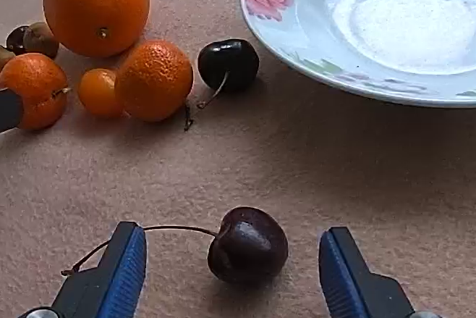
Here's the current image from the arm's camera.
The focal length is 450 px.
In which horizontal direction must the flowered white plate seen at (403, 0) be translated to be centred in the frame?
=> left
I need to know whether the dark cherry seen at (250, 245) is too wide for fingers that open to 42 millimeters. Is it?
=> Nope
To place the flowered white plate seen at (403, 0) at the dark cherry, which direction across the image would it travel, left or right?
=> left
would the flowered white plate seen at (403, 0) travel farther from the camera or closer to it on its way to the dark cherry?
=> closer
